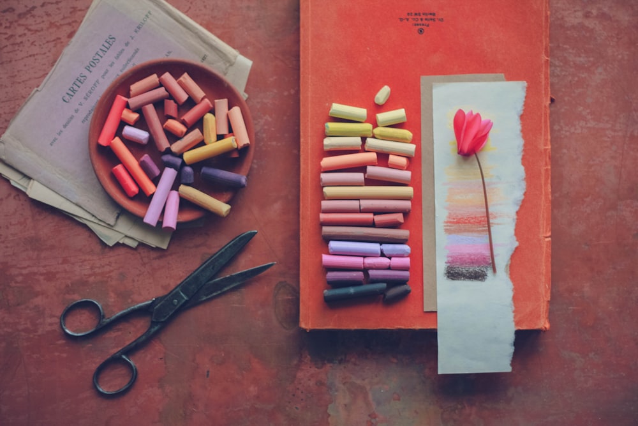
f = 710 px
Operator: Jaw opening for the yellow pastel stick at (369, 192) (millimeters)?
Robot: 10 mm.
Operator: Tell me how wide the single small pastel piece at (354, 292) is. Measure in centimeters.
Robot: 1.0 cm.
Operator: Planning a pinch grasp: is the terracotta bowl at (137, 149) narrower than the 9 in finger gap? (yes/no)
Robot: Yes.
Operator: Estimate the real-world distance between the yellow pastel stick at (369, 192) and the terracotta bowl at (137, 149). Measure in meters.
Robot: 0.186 m.
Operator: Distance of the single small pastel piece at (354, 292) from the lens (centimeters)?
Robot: 54.1 cm.
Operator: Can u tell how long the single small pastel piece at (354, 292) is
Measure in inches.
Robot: 1.9 in.
